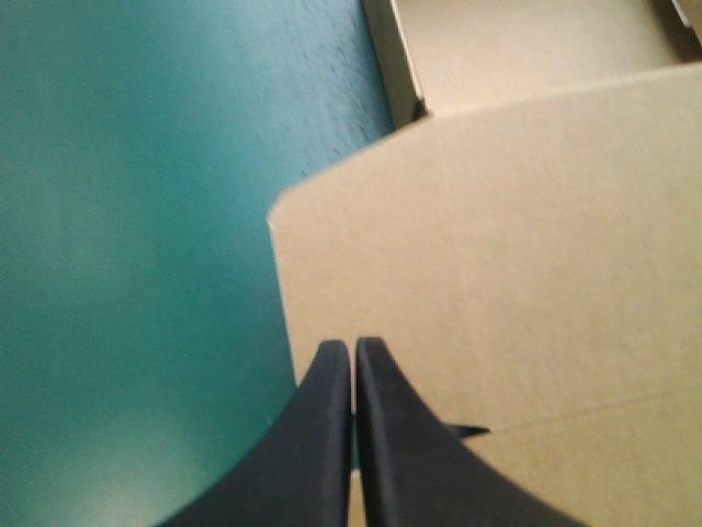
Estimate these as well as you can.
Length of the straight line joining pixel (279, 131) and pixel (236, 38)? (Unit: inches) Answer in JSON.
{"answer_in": 3.3}
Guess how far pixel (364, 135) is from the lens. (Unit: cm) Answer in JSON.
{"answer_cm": 38.2}
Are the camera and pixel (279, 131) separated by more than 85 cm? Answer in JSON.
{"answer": false}
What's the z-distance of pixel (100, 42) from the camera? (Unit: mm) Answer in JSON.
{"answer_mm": 399}
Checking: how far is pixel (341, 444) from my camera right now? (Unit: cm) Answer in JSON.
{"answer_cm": 8.3}
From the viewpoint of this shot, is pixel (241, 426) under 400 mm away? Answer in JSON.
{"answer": true}
